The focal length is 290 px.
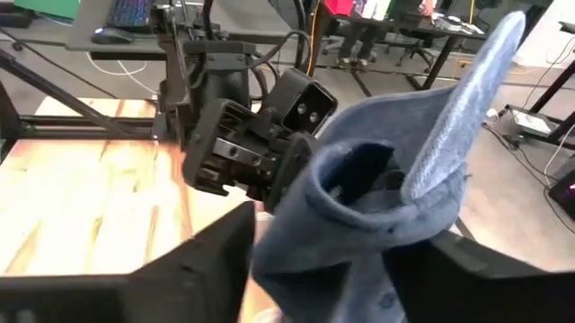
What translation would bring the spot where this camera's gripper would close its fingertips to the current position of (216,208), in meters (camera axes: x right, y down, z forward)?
(-0.183, 0.087, 0.557)

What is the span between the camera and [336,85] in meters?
3.154

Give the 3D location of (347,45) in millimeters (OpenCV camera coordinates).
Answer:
(640, -1373, 3407)

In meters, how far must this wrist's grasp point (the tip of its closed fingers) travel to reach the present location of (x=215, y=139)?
0.087

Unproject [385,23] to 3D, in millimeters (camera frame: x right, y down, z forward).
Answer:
(798, -1187, 2481)

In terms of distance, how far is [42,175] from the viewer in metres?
0.638

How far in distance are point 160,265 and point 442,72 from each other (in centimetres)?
448.0

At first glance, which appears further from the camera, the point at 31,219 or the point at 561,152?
the point at 561,152

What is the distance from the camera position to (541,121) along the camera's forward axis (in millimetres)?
2991

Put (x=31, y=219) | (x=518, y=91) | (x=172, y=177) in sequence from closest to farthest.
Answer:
1. (x=31, y=219)
2. (x=172, y=177)
3. (x=518, y=91)

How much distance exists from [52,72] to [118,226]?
2557 mm

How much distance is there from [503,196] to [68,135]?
8.520 ft

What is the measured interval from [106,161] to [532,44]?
5614 mm

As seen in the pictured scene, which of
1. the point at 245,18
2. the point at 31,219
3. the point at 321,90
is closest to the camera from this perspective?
the point at 321,90

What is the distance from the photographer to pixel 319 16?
2.605 meters

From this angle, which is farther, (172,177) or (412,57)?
(412,57)

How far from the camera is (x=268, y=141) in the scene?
0.190 metres

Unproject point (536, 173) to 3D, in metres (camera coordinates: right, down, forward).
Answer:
(2.083, 0.096, 2.463)

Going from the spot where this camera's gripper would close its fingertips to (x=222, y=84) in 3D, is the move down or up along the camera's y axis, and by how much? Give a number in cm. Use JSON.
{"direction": "up", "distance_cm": 8.7}

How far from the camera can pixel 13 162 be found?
25.44 inches

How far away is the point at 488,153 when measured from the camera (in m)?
2.597

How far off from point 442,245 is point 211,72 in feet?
0.767

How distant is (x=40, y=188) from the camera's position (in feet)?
2.012

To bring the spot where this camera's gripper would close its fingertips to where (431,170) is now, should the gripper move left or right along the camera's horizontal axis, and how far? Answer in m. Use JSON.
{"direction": "right", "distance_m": 0.026}

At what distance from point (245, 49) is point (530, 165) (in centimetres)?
313.2

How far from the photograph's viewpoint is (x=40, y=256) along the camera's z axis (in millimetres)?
515

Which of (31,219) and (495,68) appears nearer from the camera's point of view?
(495,68)
